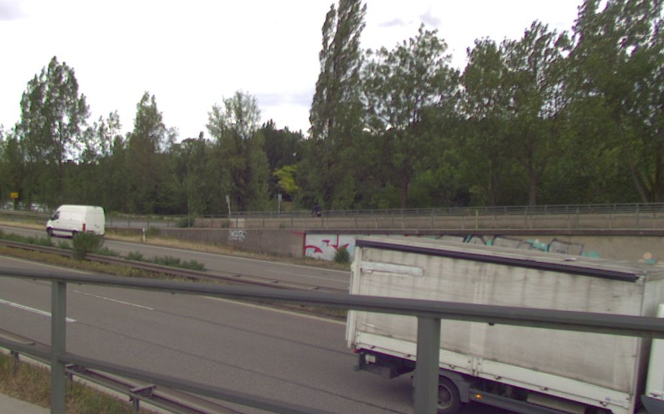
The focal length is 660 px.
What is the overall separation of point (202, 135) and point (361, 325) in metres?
57.6

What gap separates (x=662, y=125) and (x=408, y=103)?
15.2 m

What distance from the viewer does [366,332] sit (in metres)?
13.5

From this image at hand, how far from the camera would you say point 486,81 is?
1623 inches

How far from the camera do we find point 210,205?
6940 centimetres

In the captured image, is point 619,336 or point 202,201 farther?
point 202,201

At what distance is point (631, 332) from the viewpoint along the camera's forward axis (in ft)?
35.0

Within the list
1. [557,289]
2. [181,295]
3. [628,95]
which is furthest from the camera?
[628,95]

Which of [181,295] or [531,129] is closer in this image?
[181,295]

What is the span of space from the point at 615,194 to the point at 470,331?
39107 mm

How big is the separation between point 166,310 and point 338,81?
37467mm

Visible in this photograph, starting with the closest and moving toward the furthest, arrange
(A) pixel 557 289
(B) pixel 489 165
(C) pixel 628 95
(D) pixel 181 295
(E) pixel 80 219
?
(A) pixel 557 289
(D) pixel 181 295
(C) pixel 628 95
(E) pixel 80 219
(B) pixel 489 165

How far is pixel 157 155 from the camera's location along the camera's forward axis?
237 ft

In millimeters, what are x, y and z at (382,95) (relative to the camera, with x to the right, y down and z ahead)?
(3294, -7354, 45844)

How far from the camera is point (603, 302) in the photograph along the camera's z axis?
37.4 feet

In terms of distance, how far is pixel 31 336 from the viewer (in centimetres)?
1708

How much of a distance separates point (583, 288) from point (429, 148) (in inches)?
1218

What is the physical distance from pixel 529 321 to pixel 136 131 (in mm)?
65502

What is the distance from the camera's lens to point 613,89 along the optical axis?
140 feet

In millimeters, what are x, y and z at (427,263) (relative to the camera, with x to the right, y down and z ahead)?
(1770, 1055, 12861)

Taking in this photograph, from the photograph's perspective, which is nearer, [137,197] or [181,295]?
[181,295]

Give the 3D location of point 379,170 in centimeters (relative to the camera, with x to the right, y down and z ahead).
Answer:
(337, -268, 5011)

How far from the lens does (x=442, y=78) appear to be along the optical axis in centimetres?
4561
